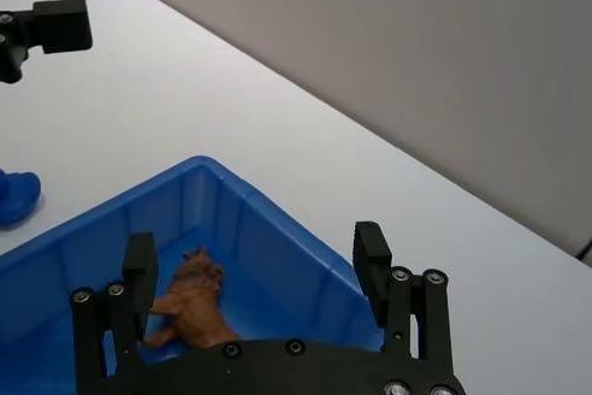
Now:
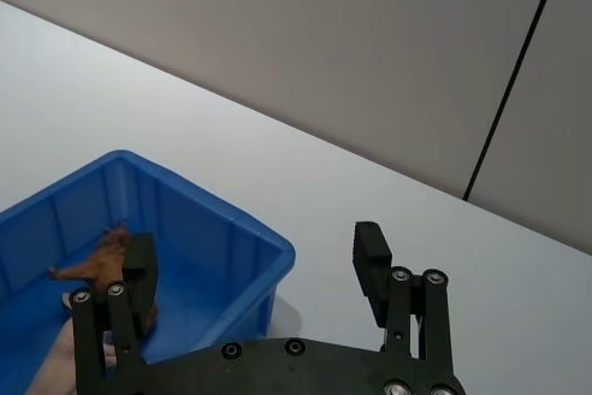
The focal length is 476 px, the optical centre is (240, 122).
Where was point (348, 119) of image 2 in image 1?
[452, 144]
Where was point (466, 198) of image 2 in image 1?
[584, 259]
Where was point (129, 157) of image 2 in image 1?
[212, 166]
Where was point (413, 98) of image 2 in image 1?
[542, 136]
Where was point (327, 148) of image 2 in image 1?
[422, 172]
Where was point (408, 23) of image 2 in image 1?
[557, 49]
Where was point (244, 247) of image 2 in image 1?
[338, 301]
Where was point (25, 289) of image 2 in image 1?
hidden
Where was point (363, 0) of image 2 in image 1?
[504, 14]
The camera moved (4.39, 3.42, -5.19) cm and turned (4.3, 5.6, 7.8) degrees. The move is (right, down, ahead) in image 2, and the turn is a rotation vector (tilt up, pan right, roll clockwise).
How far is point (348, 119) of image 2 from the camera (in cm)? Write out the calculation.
Match in image 1: (452, 144)
Lens distortion: small
With the camera's turn undone = (452, 144) rotated by (-4.3, -5.6, -7.8) degrees = (403, 153)
Disparity in x = 403 - 348 = 55 px
Pixels from centre = 403 - 240 = 163 px
Depth = (focal length * move right - pixels from centre * move ahead) / disparity = (476 * 4.39 - 163 * (-5.19)) / 55 = (2089.64 - (-845.97)) / 55 = 2935.61 / 55 = 53.4 cm
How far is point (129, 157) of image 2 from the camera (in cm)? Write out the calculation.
Match in image 1: (212, 166)
Lens distortion: small
With the camera's turn undone = (212, 166) rotated by (-4.3, -5.6, -7.8) degrees = (173, 210)
Disparity in y = 210 - 157 = 53 px
Pixels from centre = 210 - 122 = 88 px
Depth = (focal length * move down - pixels from centre * move ahead) / disparity = (476 * 3.42 - 88 * (-5.19)) / 53 = (1627.92 - (-456.72)) / 53 = 2084.64 / 53 = 39.3 cm
